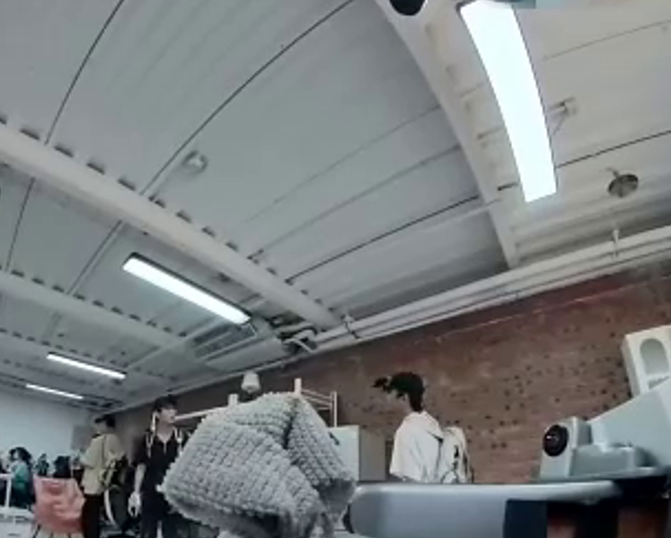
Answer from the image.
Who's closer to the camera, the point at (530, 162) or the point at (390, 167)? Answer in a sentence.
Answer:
Between the point at (390, 167) and the point at (530, 162), the nearer to the camera turns out to be the point at (530, 162).
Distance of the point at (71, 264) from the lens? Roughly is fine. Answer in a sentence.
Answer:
The camera is separated from the point at (71, 264) by 9 feet.
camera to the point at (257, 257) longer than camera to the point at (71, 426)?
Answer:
No.
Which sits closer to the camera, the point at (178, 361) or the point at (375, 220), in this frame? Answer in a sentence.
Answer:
The point at (178, 361) and the point at (375, 220) differ in depth, and the closer of them is the point at (375, 220).
